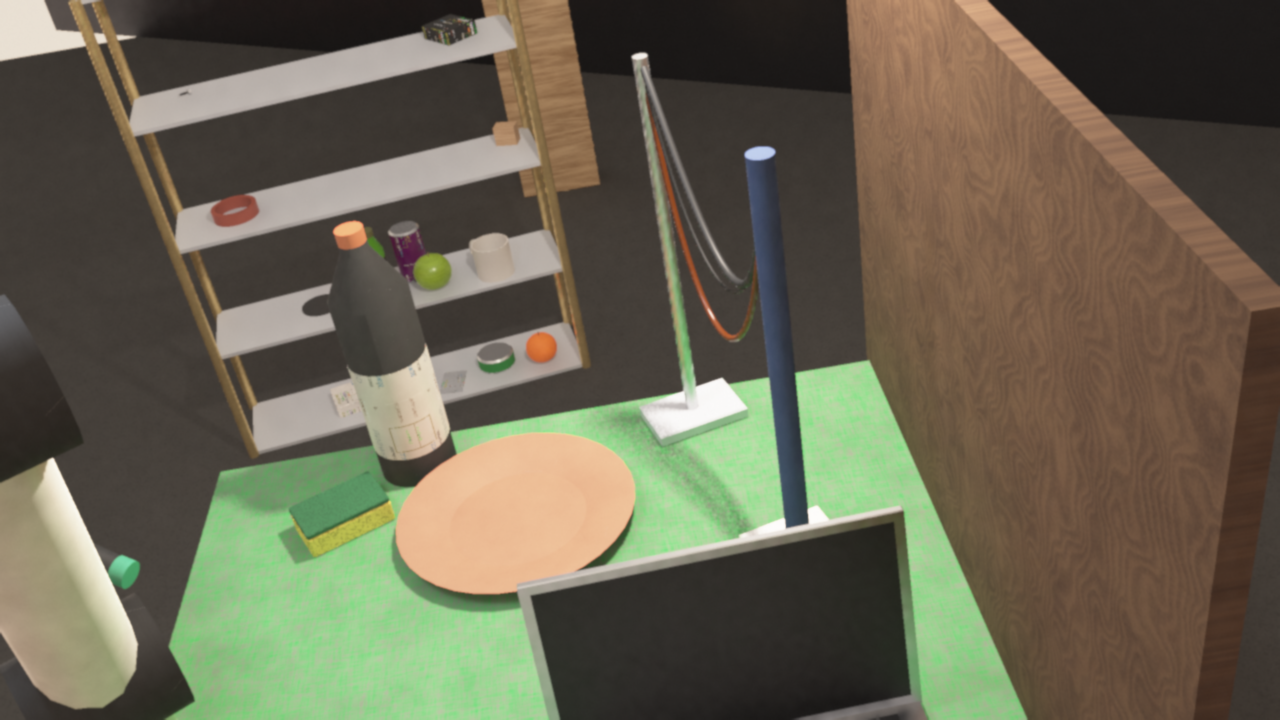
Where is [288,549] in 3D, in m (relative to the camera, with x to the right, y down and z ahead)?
(-0.383, 0.207, 1.396)

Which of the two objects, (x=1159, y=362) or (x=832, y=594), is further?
(x=832, y=594)

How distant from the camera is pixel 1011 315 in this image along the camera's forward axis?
0.917m

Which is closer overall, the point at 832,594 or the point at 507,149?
the point at 832,594

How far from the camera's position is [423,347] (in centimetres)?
139.6

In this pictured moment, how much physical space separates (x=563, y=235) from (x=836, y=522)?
1.781 m

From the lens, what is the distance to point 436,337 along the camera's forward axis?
3.111 meters

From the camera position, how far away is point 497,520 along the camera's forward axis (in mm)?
1379

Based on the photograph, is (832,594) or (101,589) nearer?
(101,589)

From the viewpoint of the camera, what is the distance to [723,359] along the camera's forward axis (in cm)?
285.4

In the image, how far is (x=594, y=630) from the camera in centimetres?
102.4

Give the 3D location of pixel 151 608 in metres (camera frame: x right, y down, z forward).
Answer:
(-0.931, 0.473, 2.437)

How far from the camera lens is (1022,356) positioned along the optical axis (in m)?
0.908

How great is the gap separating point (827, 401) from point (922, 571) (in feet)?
0.972

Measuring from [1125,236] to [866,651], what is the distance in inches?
19.38

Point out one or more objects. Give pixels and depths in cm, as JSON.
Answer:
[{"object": "bottle", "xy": [388, 361], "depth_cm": 136.2}]

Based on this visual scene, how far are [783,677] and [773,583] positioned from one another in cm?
9.3

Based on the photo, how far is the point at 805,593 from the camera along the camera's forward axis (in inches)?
40.64
